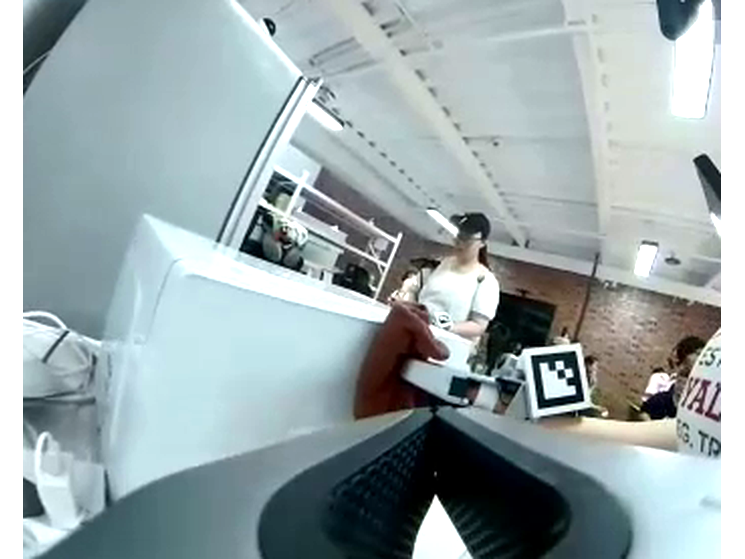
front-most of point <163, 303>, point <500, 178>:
point <163, 303>
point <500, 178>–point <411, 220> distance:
5.8 feet
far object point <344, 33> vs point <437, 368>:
point <344, 33>
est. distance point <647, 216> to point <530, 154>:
5.6 feet
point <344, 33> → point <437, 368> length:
9.9 feet
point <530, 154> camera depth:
9.2 feet
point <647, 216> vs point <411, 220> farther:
point <411, 220>
